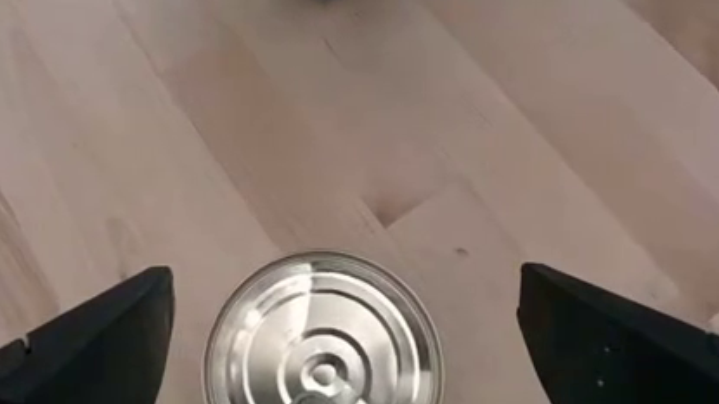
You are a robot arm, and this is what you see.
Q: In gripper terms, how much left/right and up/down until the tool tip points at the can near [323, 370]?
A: Slide 1 mm left and 75 mm down.
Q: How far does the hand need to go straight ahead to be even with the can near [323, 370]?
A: Around 73 mm forward.
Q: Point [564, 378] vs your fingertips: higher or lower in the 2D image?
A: In the 2D image, point [564, 378] appears lower than the fingertips.
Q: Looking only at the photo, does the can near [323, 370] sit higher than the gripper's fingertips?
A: No.
